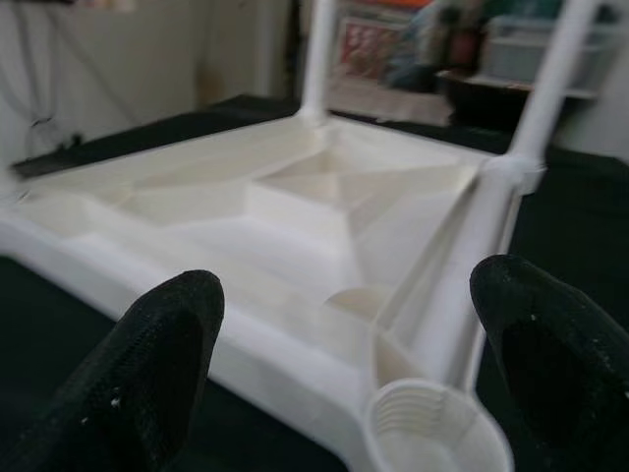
For this image, determine the depth of the point at (548, 324). [centimeters] Format: JSON
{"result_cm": 7.1}
please estimate depth for the point at (511, 348)
[centimeters] Format: JSON
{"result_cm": 8.2}
Judging from the image, how far is the point at (144, 378) from the point at (553, 425) (centimeters)? Format: JSON
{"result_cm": 7.2}
What distance separates the point at (477, 281) from the camera (centimeters)? Format: JSON
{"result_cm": 9.6}
If I'm looking through this camera, how far away is the point at (144, 378) (centimeters)? Format: JSON
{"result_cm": 6.5}
Let me know whether the point at (553, 425) is farther from the camera than 10 cm. Format: JSON
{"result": false}
What's the distance from my viewpoint to the point at (169, 315) (centimeters)? Format: JSON
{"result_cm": 7.3}
